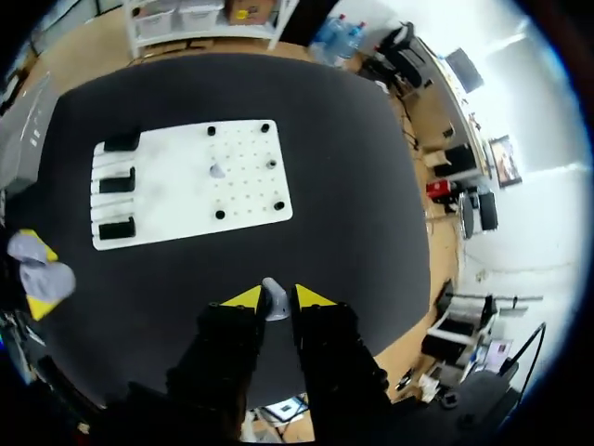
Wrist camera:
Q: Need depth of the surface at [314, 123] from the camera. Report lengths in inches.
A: 12.5
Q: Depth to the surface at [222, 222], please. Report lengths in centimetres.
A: 24.4
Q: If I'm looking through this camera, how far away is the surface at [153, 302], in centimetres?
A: 20.2
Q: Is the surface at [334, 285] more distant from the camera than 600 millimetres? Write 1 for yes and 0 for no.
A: 0
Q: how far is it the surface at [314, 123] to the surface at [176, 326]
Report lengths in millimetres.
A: 390
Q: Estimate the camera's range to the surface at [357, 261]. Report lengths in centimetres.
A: 31.8
